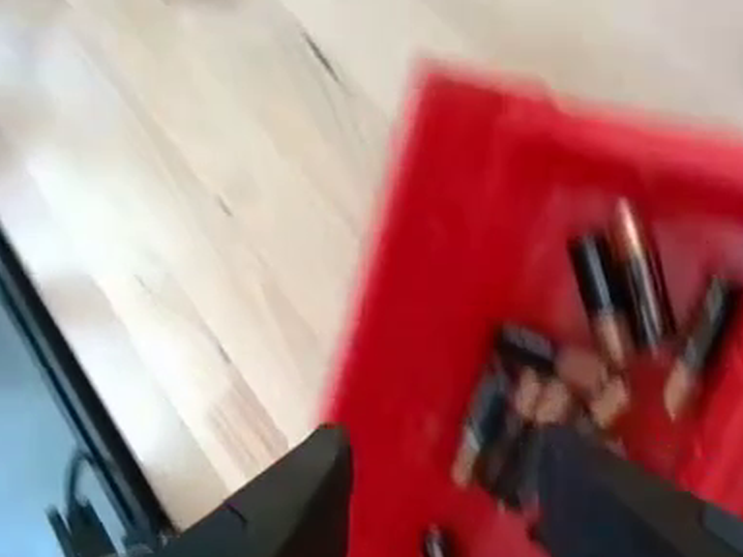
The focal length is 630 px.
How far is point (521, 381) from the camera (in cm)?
23.8
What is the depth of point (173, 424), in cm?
34.3
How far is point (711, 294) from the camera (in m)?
0.212
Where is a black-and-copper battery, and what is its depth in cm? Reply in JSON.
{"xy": [720, 296], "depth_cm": 21.1}
